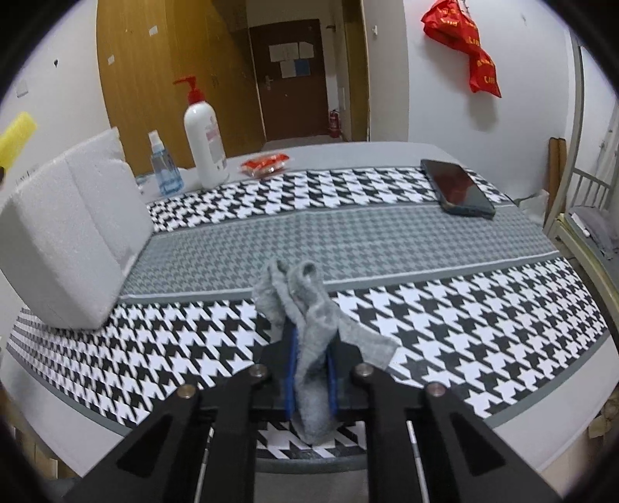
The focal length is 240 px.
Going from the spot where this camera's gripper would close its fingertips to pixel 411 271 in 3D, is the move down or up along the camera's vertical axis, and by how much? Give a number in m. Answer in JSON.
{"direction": "up", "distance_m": 0.030}

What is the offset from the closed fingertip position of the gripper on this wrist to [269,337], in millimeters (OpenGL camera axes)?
(-29, -14, -25)

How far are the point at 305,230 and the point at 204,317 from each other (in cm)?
13.0

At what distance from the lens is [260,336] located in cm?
15.5

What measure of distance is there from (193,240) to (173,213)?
107 mm

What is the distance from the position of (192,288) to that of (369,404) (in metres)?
0.182

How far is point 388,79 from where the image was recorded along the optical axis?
1.107m

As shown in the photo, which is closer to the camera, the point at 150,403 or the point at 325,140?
the point at 150,403

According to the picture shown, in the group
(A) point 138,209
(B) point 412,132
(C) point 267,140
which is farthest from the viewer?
(C) point 267,140

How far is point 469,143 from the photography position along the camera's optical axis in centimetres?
106.6

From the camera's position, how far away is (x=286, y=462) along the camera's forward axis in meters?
0.092

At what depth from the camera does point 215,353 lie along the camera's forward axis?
146 mm

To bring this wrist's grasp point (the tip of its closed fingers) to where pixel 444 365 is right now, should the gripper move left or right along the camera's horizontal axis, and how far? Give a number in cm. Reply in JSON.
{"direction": "right", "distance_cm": 8.4}

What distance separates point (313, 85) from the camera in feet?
9.329

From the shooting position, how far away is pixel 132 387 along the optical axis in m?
0.123

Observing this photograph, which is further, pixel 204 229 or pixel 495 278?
pixel 204 229

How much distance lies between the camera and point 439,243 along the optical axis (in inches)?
8.11

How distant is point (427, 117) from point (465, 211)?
1.159 m

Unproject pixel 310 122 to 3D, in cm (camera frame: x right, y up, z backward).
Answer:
(0.6, 221.7, -327.4)

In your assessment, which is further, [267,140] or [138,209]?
[267,140]

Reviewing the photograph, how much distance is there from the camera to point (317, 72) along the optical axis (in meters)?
2.692

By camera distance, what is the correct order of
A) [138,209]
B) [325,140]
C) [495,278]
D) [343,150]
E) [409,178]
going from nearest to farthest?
[495,278]
[138,209]
[409,178]
[343,150]
[325,140]

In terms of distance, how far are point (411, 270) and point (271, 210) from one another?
0.570ft

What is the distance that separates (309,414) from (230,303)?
0.117 m

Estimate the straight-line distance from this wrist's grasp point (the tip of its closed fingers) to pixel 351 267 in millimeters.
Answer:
80

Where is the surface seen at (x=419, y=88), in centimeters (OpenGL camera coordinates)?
(57.5, 91.8, -88.7)

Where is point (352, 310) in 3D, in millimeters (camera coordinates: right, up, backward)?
(30, -33, -164)
